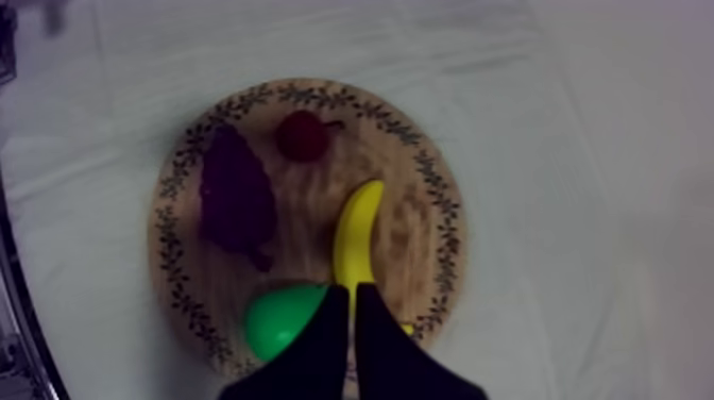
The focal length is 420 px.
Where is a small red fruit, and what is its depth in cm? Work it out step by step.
Position in the image: (301, 132)
Opposite edges: (284, 119), (320, 155)
Size in pixels = sqrt((320 - 284)^2 + (155 - 119)^2) = 51 px
Real size ≈ 4.7 cm
Distance from the camera = focal length * real size / size in pixels = 420 * 4.7 / 51 = 38.7 cm
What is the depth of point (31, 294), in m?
0.293
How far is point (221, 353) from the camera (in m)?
0.334
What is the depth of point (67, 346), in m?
0.296
